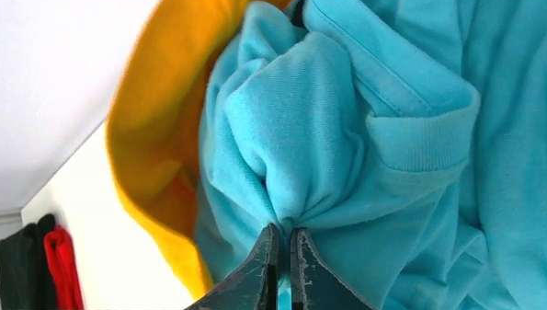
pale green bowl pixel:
Not in the image
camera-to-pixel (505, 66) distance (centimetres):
14.8
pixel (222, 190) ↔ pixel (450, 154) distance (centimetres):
8.5
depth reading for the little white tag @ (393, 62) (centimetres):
Not in view
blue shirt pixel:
(460, 159)
